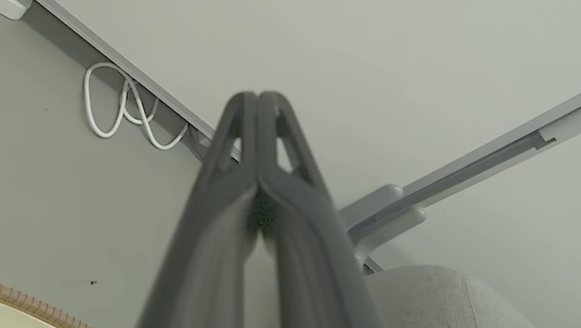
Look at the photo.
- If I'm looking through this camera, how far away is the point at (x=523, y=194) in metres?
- 0.958 metres
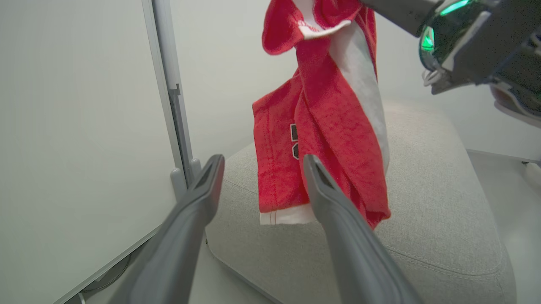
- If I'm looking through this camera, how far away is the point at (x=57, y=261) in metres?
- 0.438 metres
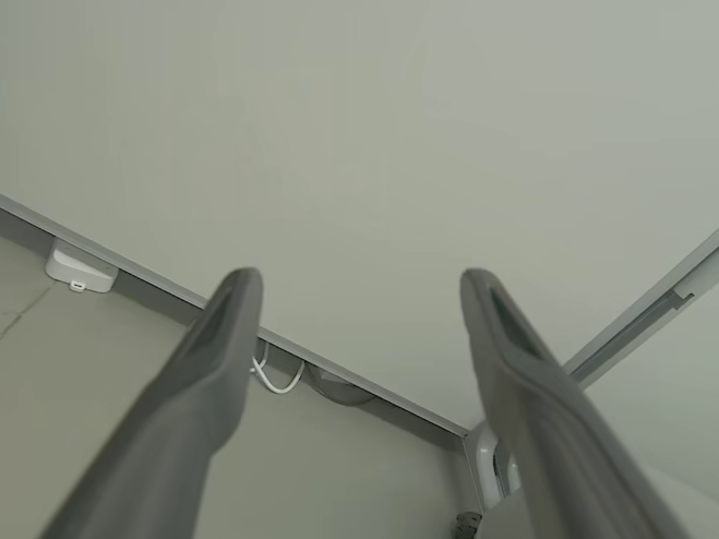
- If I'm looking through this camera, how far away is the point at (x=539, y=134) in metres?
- 0.679 metres
